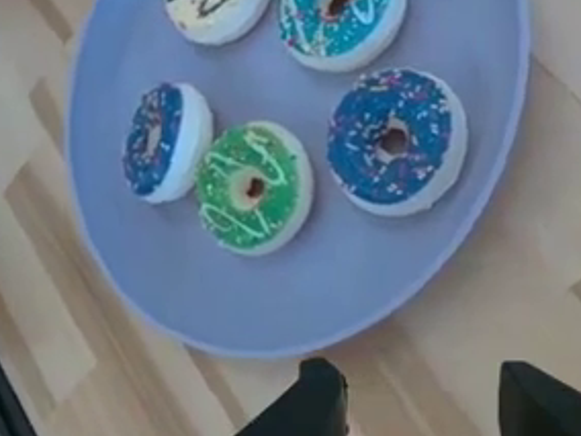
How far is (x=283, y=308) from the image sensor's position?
0.24 meters

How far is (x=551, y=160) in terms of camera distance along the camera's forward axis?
20.9 cm

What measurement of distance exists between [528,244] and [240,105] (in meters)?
0.13

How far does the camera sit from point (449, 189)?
21.6 cm

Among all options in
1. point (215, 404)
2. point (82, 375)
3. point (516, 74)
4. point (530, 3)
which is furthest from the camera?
point (82, 375)

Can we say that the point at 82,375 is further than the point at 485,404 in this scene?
Yes

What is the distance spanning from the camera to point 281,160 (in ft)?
0.79

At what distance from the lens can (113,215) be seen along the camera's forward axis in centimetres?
28.8

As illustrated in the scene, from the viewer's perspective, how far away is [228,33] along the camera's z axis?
26.9 cm

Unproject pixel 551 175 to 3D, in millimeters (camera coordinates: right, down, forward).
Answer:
(84, -14, 209)

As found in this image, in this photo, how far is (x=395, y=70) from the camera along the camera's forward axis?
223mm

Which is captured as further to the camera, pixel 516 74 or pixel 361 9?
pixel 361 9

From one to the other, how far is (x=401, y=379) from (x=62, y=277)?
0.18 m

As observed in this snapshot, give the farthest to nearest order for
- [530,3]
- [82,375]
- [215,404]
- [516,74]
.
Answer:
[82,375], [215,404], [530,3], [516,74]

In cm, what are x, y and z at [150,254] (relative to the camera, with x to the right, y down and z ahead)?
(-5.5, 1.5, 27.5)

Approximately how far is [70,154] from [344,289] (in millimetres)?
141

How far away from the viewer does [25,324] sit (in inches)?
13.26

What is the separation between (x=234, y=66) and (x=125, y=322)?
12.0cm

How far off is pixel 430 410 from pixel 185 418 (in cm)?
10.8

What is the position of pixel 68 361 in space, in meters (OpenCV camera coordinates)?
(-0.102, 0.067, 0.317)

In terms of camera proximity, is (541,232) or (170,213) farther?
(170,213)

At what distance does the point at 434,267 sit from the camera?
0.20 m

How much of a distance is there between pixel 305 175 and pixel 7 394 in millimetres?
202
